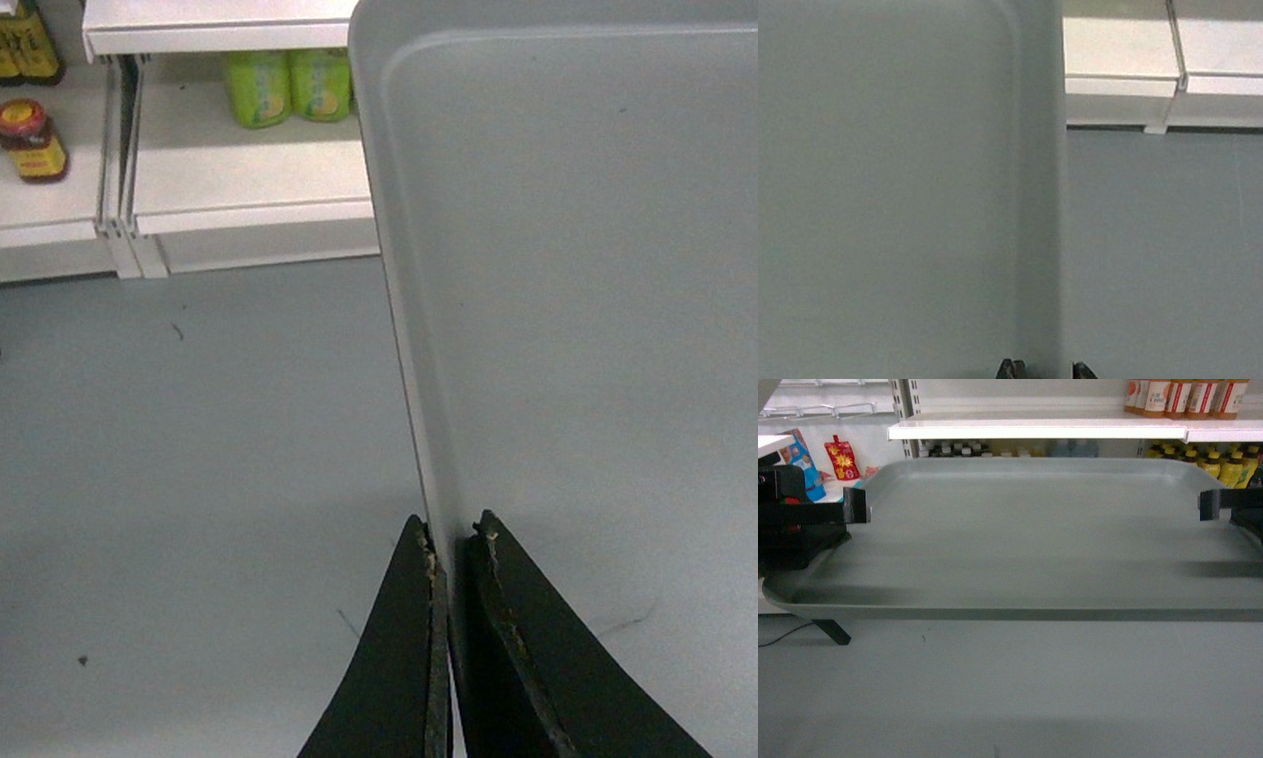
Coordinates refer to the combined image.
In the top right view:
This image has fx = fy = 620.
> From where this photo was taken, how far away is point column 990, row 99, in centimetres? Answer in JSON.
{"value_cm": 14.2}
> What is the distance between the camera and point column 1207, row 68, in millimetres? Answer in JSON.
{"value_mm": 1033}
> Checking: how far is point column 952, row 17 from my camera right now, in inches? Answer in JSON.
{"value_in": 6.0}
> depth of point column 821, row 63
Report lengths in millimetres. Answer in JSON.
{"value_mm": 141}
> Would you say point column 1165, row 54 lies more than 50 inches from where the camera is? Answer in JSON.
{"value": false}
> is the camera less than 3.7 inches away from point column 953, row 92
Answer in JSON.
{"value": false}
